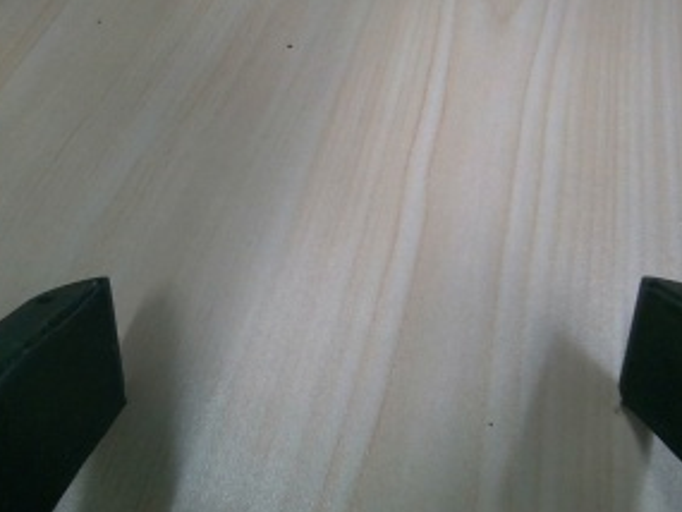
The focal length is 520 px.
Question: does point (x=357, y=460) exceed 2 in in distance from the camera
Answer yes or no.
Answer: Yes

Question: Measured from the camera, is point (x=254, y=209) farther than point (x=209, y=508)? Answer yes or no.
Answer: Yes

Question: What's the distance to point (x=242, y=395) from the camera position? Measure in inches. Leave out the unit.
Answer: 3.8

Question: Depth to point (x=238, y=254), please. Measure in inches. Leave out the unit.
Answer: 4.3

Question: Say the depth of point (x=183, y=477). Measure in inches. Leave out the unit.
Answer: 3.5

